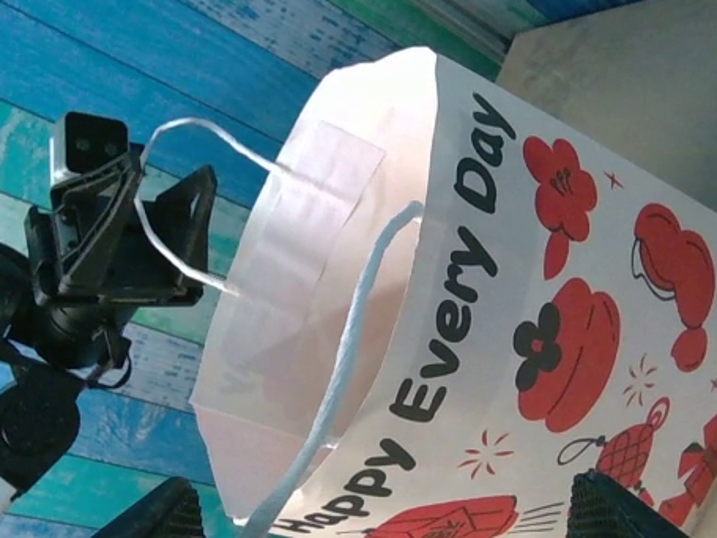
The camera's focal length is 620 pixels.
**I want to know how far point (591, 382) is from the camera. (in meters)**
0.232 m

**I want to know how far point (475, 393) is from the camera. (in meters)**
0.203 m

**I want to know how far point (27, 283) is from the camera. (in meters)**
0.404 m

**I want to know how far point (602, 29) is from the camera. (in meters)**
0.574 m

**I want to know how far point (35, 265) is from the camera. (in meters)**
0.368 m

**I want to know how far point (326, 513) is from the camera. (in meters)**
0.207 m

